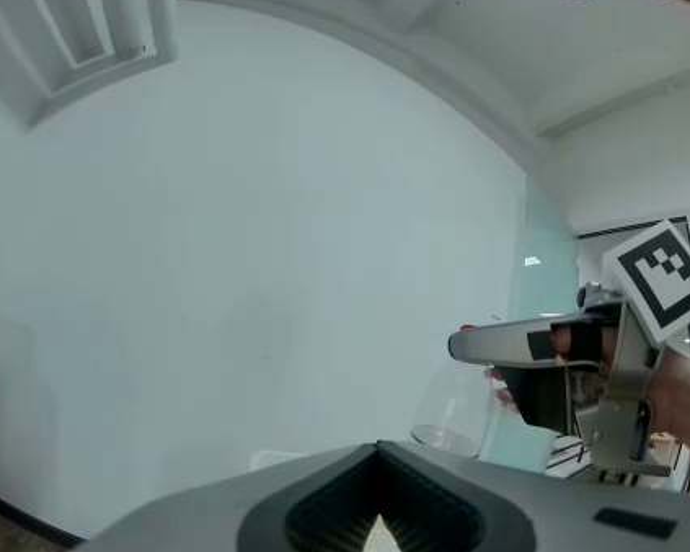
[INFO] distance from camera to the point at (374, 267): 93.1cm
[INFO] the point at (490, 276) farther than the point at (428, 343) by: 18.6cm
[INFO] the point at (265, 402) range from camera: 72.9cm
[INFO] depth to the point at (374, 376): 86.7cm
